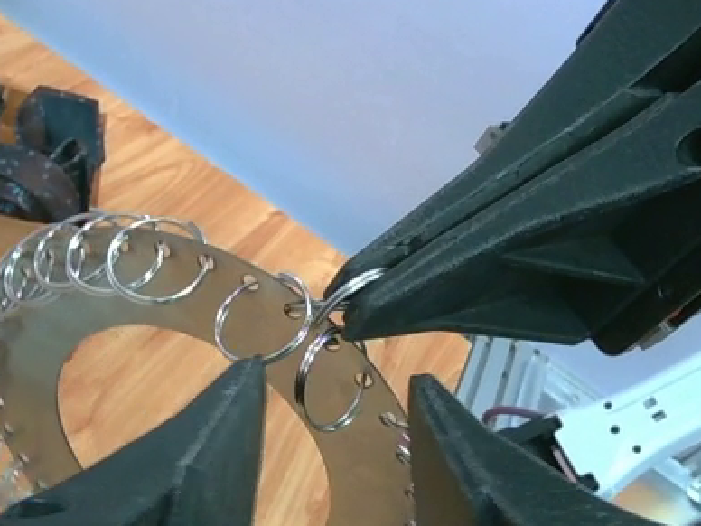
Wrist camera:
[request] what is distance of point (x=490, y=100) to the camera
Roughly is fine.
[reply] Approx. 70 centimeters
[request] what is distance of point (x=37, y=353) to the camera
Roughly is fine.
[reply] Approx. 17 centimeters
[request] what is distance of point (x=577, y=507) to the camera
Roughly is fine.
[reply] Approx. 8 centimeters
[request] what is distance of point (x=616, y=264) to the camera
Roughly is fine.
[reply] Approx. 17 centimeters
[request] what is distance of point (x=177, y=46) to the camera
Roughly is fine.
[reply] Approx. 78 centimeters
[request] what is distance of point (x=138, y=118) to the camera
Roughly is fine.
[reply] Approx. 77 centimeters
